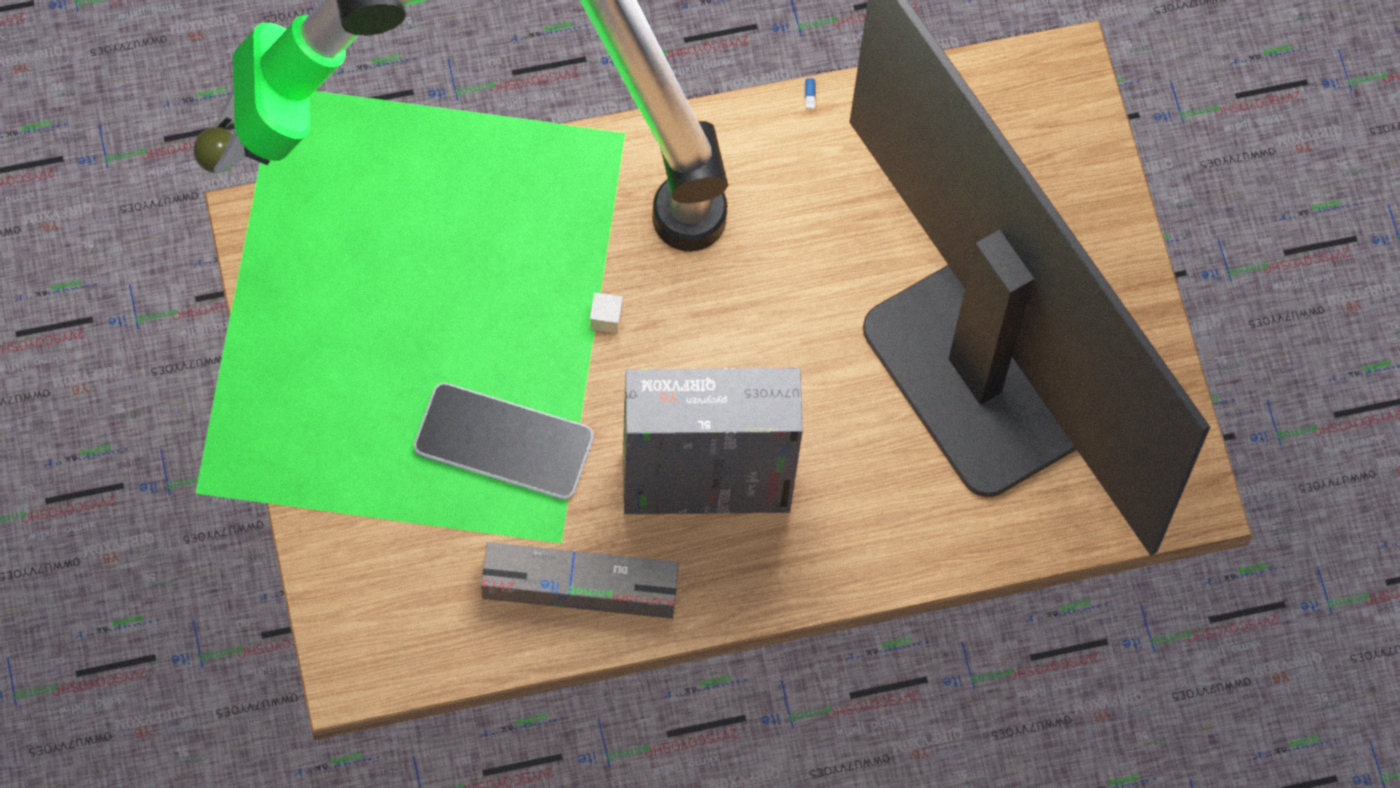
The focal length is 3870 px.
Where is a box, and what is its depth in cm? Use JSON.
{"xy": [711, 440], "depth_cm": 342.6}
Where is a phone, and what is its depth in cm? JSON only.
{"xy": [504, 441], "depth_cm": 361.5}
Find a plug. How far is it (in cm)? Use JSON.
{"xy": [810, 93], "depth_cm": 375.5}
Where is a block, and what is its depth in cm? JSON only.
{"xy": [606, 313], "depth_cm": 364.6}
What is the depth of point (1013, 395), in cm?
364.7
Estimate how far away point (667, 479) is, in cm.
351.6
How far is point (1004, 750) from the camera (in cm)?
446.4
